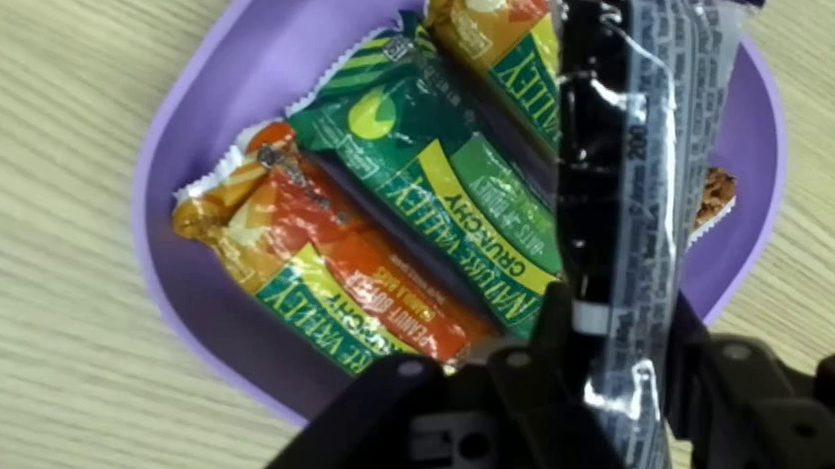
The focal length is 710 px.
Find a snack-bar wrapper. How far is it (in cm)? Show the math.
Location: (312, 260)
Endpoints: (280, 318), (373, 225)
Span in the image = sqrt((373 - 280)^2 + (318 - 225)^2) = 132 px
True span ≈ 3.9 cm
Distance = focal length * true span / span in the image = 710 * 3.9 / 132 = 21.0 cm
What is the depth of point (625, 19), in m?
0.123
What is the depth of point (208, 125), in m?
0.212
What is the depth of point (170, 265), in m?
0.203
